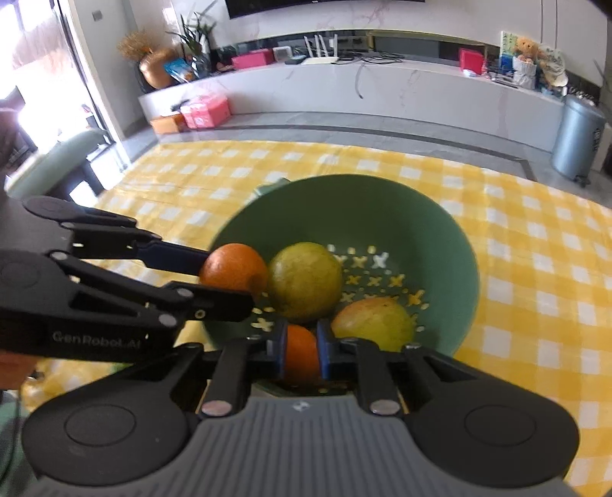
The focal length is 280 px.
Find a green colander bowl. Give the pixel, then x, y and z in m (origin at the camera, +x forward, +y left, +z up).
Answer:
(383, 207), at (0.250, -0.074, 0.046)

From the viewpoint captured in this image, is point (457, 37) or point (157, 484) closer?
point (157, 484)

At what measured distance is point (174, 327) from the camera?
0.098 metres

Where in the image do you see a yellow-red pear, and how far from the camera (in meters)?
(373,323), 0.180 meters

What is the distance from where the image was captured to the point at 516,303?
0.222m

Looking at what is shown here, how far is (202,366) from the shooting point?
85 millimetres

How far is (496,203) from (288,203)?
277mm

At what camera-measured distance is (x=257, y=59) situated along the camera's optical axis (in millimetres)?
1551

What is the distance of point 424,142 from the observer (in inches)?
47.42

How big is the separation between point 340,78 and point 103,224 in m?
1.573

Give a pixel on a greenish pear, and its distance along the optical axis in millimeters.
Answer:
[304, 281], 214 millimeters

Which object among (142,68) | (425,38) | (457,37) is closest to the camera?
(457,37)

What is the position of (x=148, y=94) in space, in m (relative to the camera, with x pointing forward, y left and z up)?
(1.888, 1.294, 1.389)

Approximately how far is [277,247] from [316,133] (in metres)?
1.297

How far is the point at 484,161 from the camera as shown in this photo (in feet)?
3.466

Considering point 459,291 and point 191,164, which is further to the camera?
point 191,164

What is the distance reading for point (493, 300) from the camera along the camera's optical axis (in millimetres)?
231

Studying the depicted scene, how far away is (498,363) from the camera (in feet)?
0.627

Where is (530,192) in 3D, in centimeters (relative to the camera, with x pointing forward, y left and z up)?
(31.8, -34.1, 9.8)
